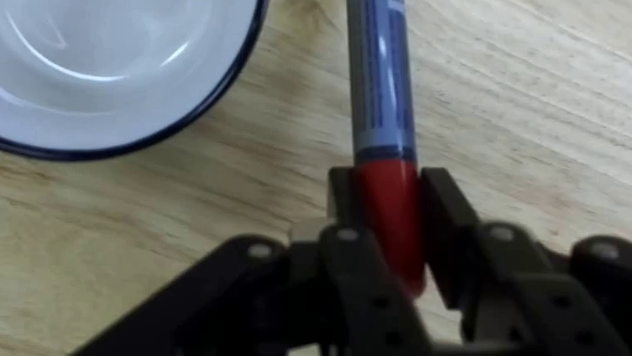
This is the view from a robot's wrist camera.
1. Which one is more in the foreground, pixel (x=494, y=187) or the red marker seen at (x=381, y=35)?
The red marker seen at (x=381, y=35) is closer.
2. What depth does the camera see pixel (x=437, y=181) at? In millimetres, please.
About 160 millimetres from the camera.
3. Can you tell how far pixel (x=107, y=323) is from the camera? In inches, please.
9.8 inches from the camera.
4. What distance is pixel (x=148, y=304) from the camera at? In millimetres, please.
Depth: 104 millimetres.
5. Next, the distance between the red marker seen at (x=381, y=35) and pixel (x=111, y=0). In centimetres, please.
Just about 9.8 centimetres.
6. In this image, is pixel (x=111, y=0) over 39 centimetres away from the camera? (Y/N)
N.
